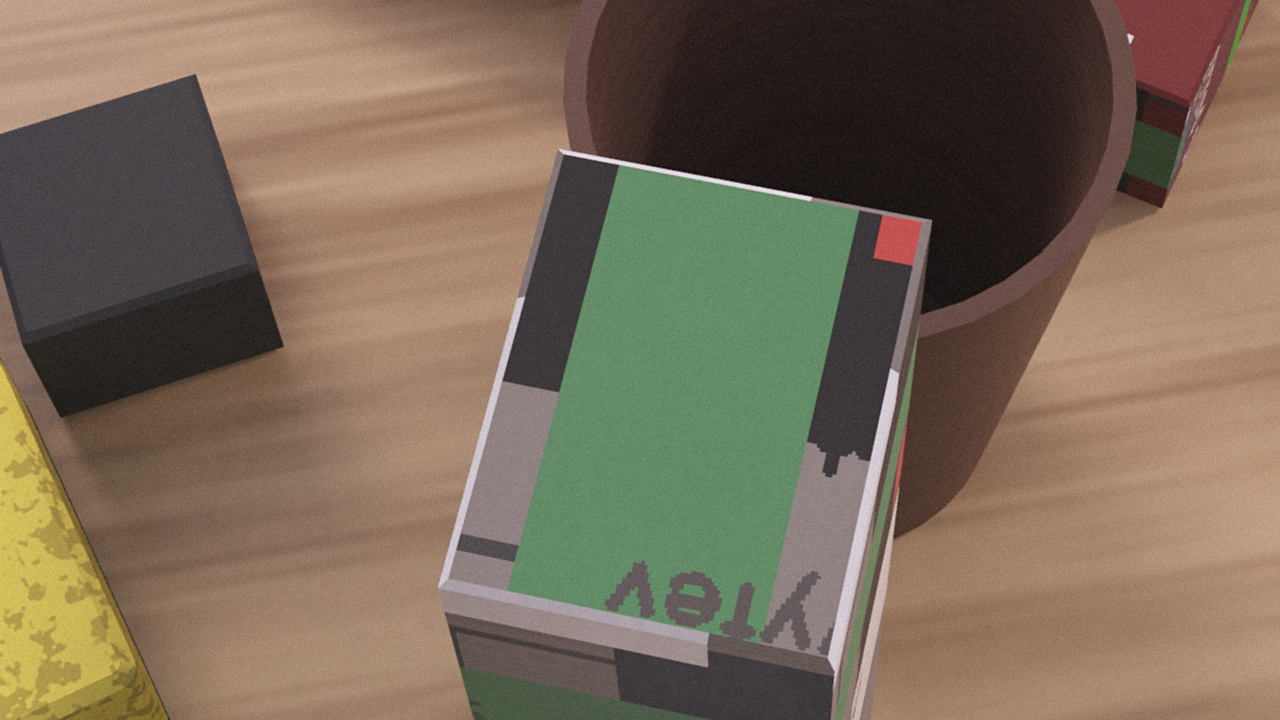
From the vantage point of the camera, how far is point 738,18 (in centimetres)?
43.3

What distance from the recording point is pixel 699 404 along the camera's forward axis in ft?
0.894

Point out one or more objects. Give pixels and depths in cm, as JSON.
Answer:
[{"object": "block", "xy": [128, 248], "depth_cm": 46.9}]

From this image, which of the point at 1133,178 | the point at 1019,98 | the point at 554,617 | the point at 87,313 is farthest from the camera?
the point at 1133,178

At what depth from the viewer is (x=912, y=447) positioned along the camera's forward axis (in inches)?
16.89

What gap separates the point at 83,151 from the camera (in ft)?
1.563

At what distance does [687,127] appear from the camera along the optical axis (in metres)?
0.446

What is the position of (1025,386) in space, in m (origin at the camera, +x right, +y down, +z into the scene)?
(0.062, 0.004, 0.488)

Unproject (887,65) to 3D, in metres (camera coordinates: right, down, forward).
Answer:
(0.037, -0.044, 0.447)

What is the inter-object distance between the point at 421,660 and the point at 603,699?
19.0 centimetres

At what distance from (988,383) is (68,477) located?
15.8 cm

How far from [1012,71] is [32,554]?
6.23 inches

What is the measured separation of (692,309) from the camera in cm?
27.6

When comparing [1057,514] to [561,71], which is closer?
[1057,514]

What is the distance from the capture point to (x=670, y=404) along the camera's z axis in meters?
0.273

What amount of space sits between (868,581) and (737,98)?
6.28 inches

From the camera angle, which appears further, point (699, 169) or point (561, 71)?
point (561, 71)

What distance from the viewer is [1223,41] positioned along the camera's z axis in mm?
478
